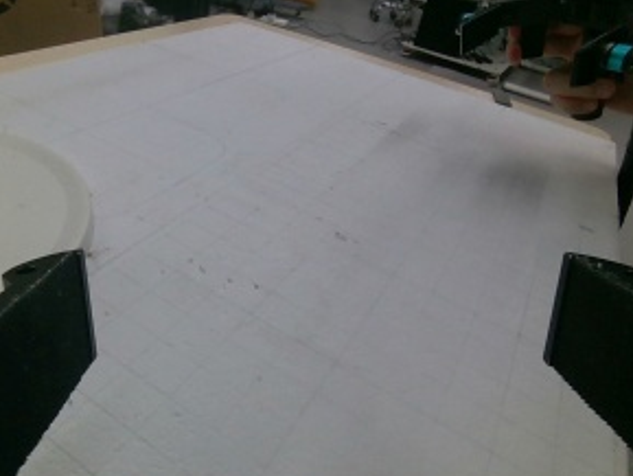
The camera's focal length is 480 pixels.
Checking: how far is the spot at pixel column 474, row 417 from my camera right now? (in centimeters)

Around 20.7 centimeters.

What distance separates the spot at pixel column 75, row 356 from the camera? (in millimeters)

Around 84 millimeters.

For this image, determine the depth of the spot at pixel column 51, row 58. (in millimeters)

Around 451 millimeters.

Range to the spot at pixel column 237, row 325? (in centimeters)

Around 22.0 centimeters.

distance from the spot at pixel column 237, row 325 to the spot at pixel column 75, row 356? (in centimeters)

Around 13.7 centimeters.

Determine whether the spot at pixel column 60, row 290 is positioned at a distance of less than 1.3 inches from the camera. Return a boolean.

False

